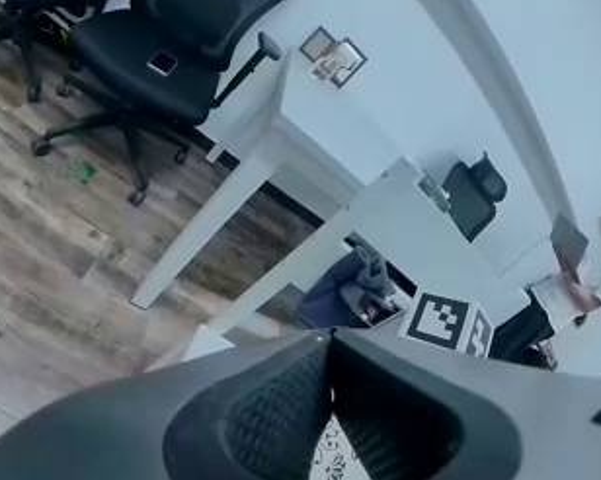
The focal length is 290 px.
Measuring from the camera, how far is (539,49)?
3.261 ft

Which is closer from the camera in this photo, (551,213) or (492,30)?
(492,30)

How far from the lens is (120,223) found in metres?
0.96

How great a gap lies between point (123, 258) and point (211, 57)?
0.85m

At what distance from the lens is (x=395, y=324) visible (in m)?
0.29

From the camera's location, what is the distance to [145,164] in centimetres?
117.8

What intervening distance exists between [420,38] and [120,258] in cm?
156.1

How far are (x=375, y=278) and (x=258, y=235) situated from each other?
1.11m

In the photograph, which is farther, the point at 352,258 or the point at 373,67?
the point at 373,67

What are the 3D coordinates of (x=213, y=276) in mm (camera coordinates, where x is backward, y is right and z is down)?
(-1131, -334, 142)

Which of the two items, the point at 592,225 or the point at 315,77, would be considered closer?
the point at 315,77

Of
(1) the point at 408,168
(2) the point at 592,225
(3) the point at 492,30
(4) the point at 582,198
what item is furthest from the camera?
(2) the point at 592,225

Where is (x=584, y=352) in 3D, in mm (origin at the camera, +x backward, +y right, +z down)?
(-2090, 2694, 1211)

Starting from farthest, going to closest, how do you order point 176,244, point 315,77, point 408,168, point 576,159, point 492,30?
point 576,159 > point 492,30 > point 315,77 > point 176,244 > point 408,168

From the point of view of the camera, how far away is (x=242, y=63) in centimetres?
122.0

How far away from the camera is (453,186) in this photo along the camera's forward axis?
145.4cm

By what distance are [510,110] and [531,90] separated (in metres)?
0.23

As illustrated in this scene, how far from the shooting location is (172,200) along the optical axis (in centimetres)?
118.9

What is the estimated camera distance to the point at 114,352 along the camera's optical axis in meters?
0.74

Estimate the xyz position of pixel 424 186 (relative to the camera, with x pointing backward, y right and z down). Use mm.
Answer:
(-841, 379, -159)

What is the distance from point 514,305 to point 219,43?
50.93 inches

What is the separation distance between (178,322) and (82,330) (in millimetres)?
292

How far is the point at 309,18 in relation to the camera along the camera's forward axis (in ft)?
3.58
